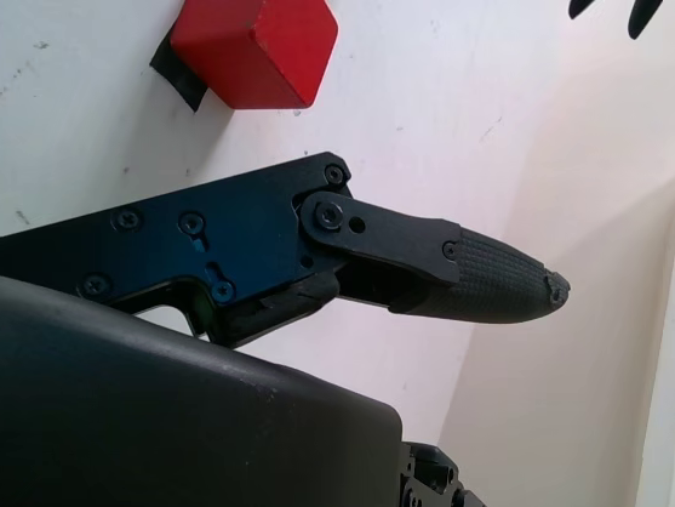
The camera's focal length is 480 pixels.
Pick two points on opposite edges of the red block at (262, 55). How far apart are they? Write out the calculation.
Actual size ≈ 6.5 cm
Edges: (176, 55), (330, 55)
Apparent size = 330 - 176 = 154 px
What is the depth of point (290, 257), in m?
0.086
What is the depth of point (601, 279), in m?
0.751
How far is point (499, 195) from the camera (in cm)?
66.1
